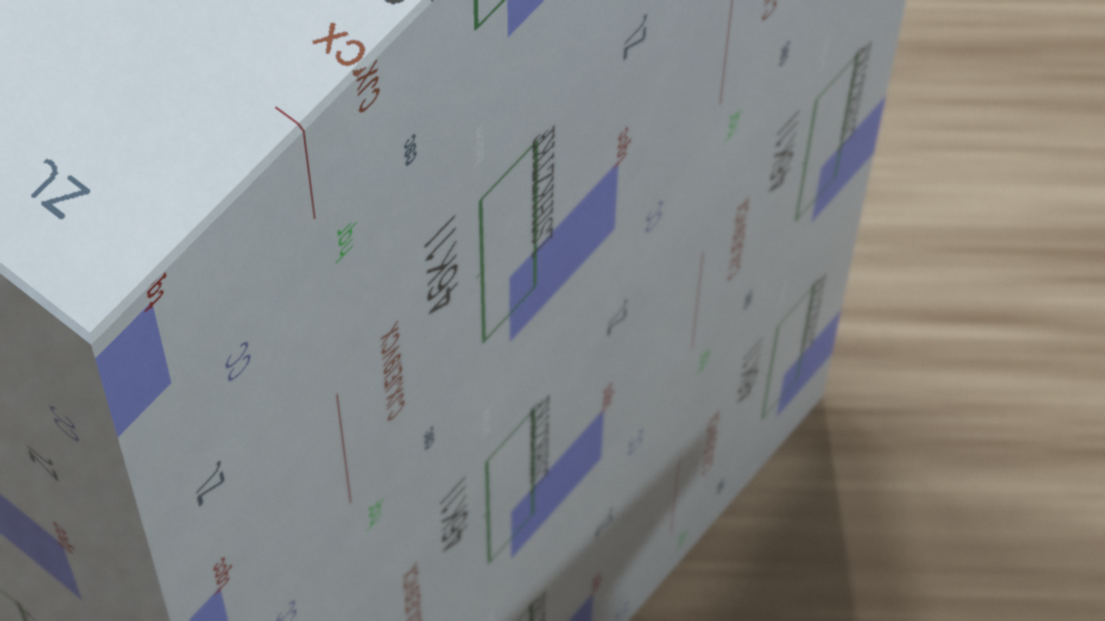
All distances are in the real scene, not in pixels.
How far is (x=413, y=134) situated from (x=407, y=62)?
0.018 m

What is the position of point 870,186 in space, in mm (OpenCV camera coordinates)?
(74, -29, 715)

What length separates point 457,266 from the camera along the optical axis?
431 mm

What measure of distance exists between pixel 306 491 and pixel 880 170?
1.008ft

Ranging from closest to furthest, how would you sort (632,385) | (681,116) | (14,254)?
(14,254)
(681,116)
(632,385)

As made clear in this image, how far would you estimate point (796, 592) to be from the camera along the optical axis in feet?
2.196

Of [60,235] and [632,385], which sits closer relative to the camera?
[60,235]

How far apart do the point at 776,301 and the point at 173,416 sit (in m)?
0.240

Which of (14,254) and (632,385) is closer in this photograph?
(14,254)

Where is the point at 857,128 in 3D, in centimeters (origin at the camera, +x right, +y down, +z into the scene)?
(5.7, -3.4, 56.9)

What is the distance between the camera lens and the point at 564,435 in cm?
53.1

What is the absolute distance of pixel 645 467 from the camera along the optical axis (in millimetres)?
594

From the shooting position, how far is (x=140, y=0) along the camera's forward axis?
1.194ft

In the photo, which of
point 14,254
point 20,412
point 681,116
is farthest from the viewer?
point 681,116

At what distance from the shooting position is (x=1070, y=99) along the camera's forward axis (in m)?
0.726

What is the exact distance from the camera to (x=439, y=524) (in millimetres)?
502

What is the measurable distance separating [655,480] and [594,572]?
2.3 cm

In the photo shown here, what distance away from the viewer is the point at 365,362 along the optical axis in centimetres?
42.4

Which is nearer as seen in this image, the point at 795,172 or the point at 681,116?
the point at 681,116

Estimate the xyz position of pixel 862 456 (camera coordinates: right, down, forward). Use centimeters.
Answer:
(6.9, 3.3, 68.4)

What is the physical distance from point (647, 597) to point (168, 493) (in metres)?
0.286

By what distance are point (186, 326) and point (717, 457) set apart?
0.288 metres

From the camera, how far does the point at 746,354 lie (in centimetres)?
60.5
